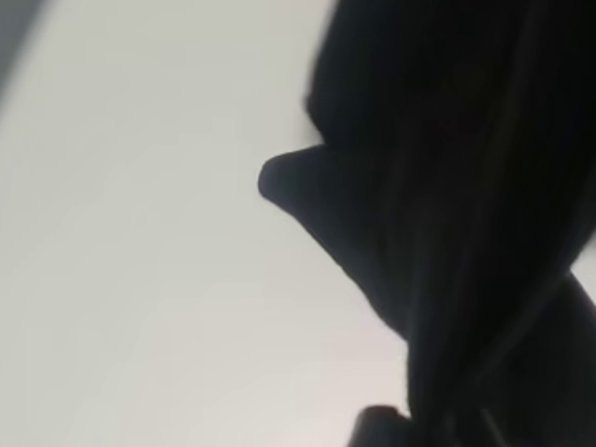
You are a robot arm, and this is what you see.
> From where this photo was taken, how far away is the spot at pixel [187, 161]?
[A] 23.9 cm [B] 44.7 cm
B
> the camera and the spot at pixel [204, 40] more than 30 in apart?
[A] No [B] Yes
A
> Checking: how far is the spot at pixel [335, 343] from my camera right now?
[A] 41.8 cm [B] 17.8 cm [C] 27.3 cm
A
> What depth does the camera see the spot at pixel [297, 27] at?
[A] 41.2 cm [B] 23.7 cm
A
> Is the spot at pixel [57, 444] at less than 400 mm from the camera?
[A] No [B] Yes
A
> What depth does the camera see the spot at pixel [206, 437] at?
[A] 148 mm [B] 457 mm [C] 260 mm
B
